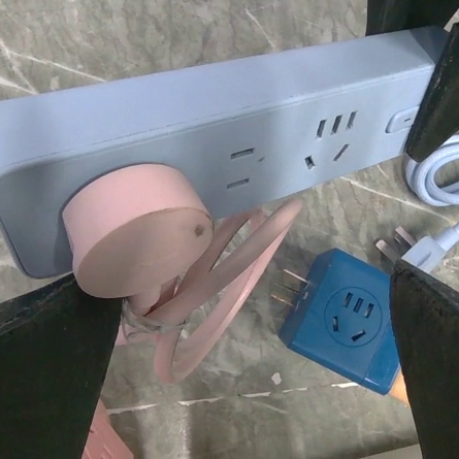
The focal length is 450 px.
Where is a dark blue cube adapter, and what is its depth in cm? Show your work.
Pixel: (335, 330)
Endpoints: (330, 368), (379, 270)
Apparent span = sqrt((379 - 330)^2 + (368 - 270)^2) = 110 px
Actual span ≈ 5.8 cm
Distance = focal length * actual span / apparent span = 450 * 5.8 / 110 = 23.7 cm
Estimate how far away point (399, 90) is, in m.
0.150
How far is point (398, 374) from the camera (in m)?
0.239
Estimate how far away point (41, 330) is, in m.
0.095
